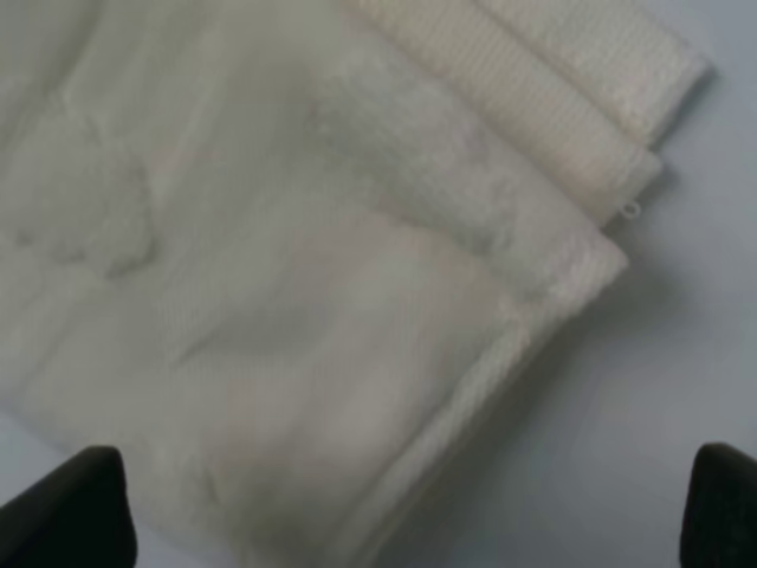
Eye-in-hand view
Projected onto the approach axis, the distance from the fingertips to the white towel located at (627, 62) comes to 0.9 inches.
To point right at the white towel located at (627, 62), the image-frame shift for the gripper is up.
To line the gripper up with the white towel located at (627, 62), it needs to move 1.4 inches right.
